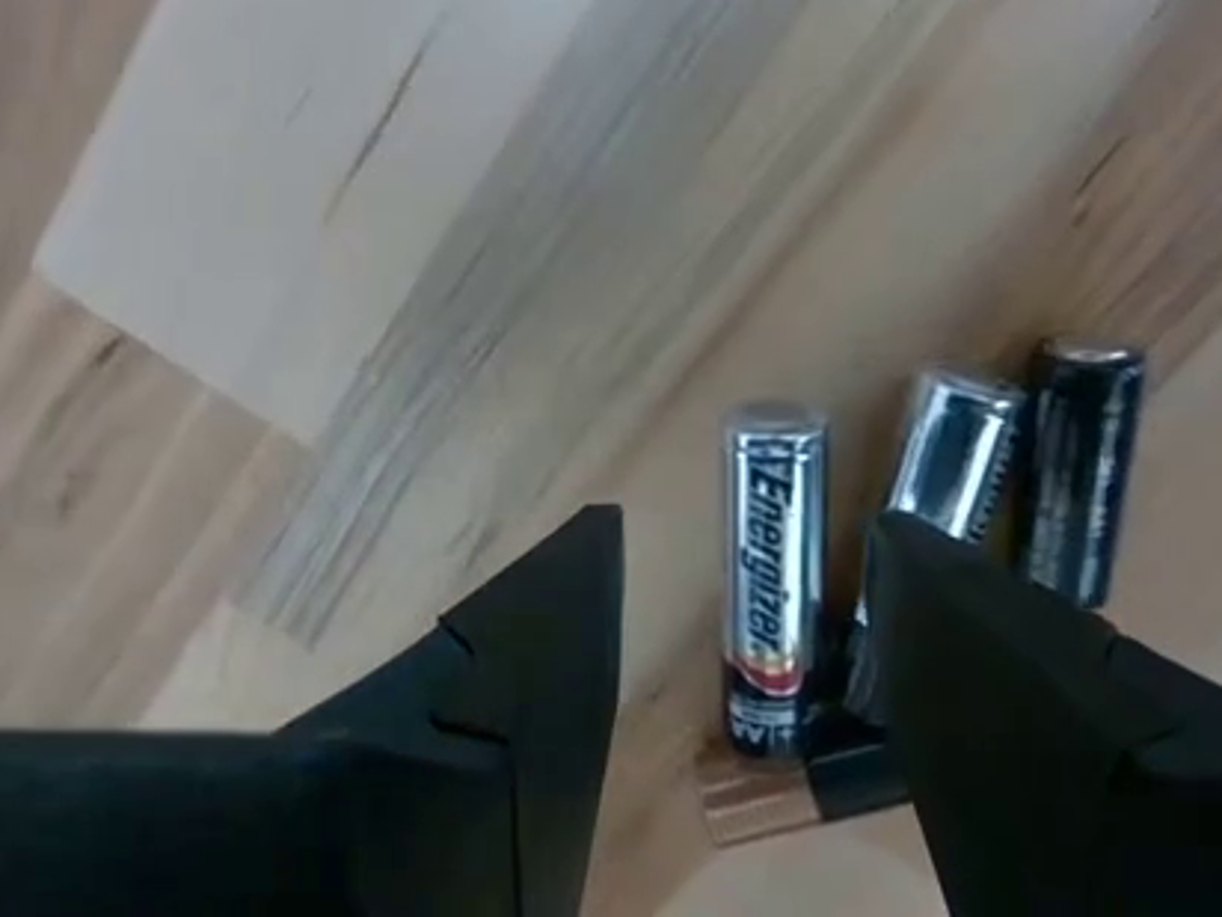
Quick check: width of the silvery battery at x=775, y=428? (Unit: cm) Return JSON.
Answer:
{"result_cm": 1.3}
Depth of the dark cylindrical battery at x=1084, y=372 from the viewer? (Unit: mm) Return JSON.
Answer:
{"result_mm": 119}
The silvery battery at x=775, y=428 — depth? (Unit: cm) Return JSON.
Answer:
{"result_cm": 12.8}
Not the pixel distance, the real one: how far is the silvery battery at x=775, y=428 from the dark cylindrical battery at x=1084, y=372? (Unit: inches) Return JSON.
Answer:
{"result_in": 1.5}
